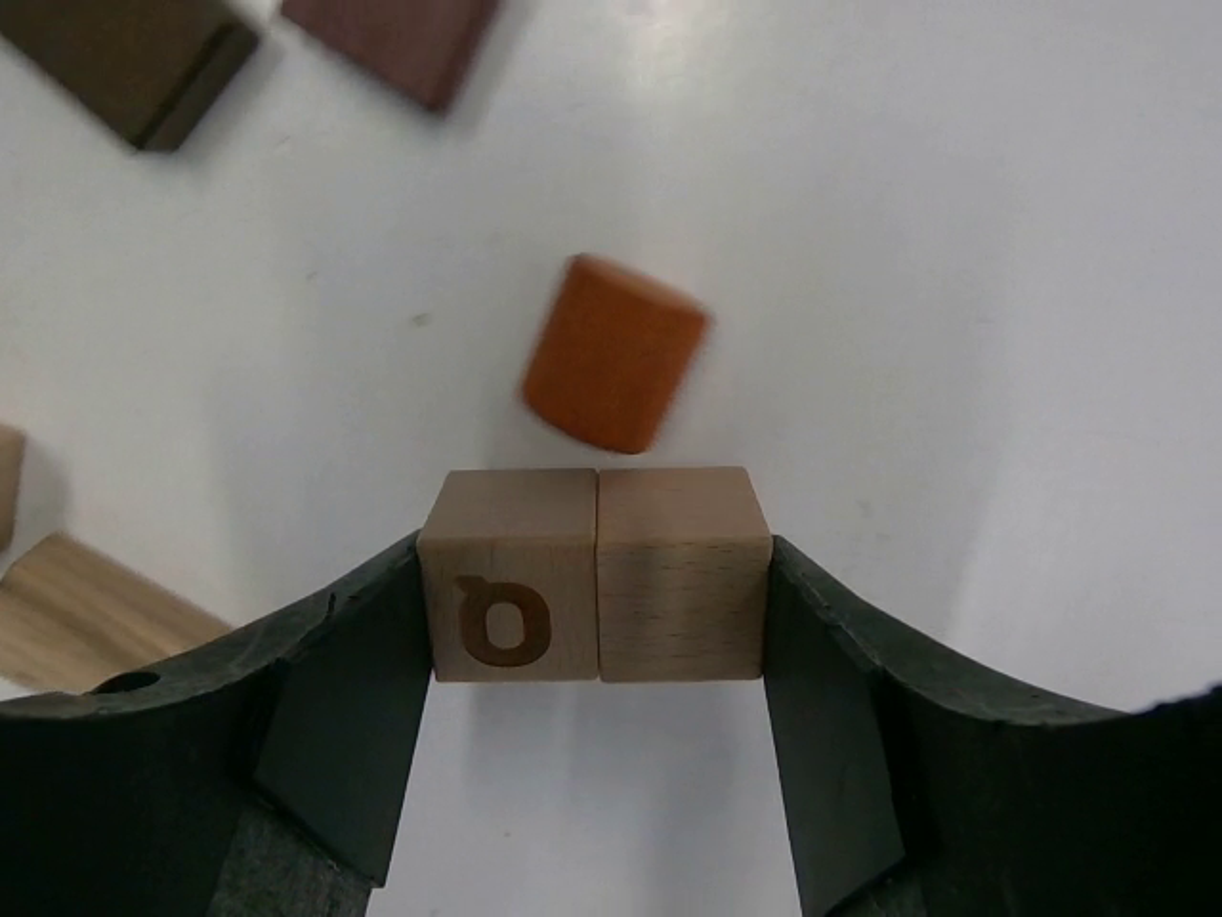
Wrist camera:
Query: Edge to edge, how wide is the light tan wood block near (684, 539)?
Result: Around 29 millimeters
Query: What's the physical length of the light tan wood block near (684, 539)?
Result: Around 41 millimeters
